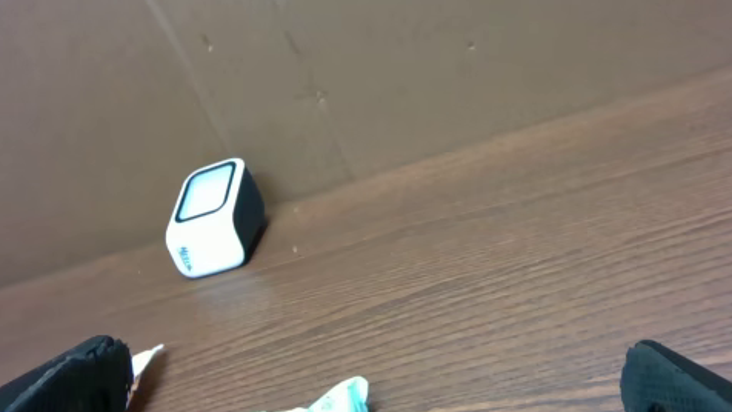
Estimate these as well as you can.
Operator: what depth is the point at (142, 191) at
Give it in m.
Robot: 0.730
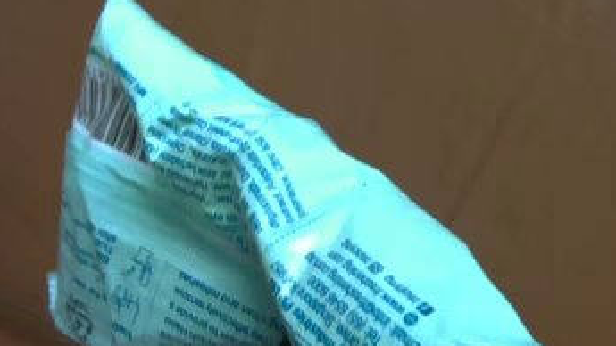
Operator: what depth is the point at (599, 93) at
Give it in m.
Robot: 0.284
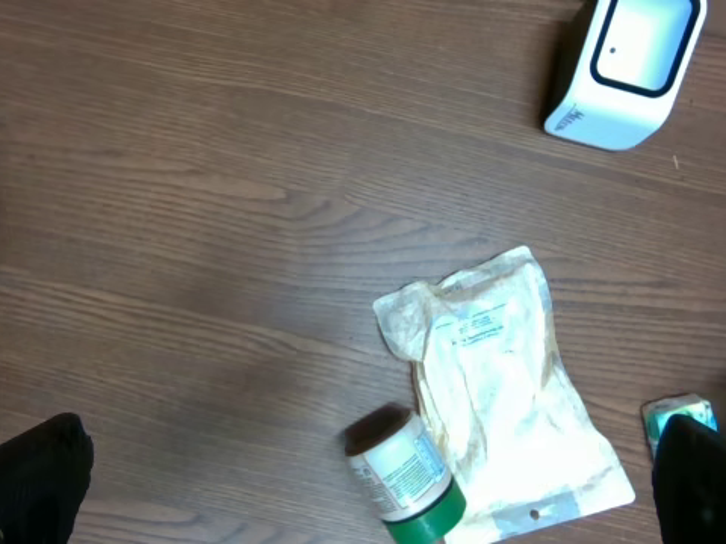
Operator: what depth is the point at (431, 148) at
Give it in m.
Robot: 0.456
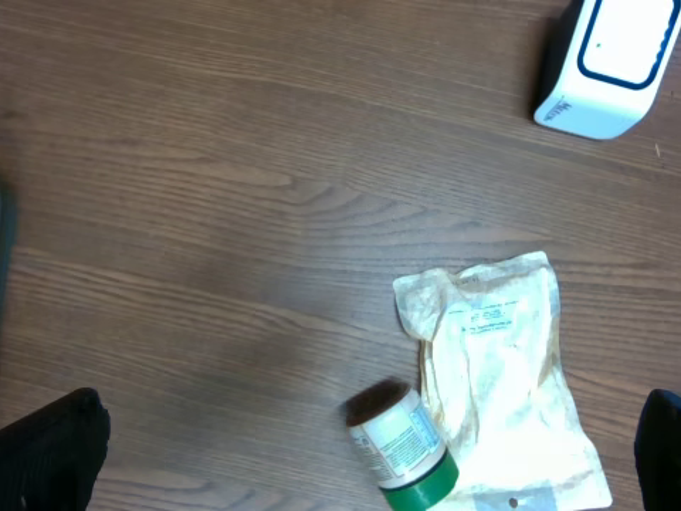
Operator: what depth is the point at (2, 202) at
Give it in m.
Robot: 0.402
